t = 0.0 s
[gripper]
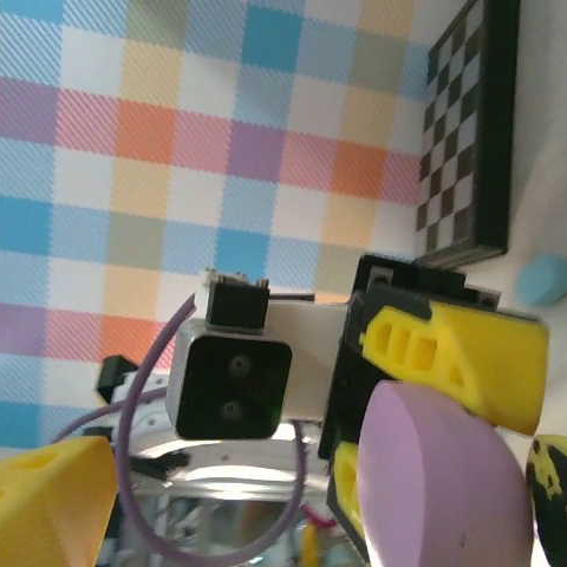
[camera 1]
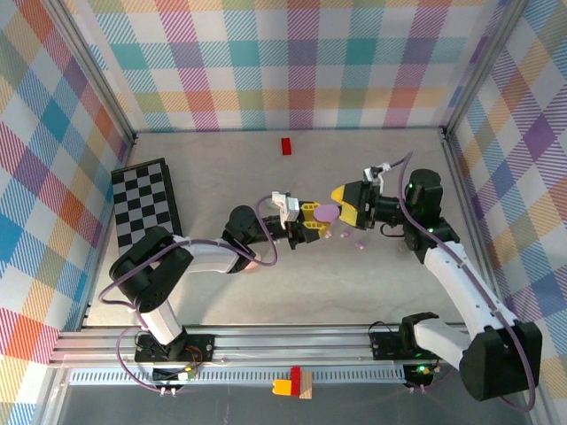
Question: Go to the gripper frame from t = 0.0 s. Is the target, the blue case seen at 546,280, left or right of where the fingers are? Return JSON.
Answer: {"result": "right"}

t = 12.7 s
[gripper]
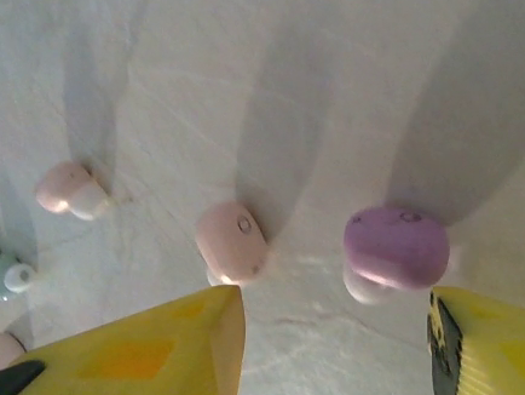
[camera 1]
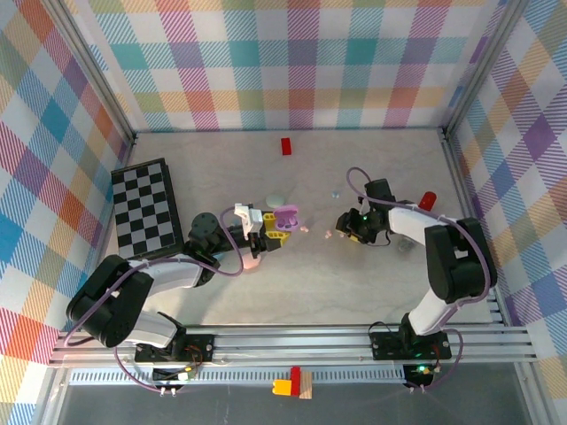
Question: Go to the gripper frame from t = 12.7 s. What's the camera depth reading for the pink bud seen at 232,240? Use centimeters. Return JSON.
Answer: {"result_cm": 11.9}

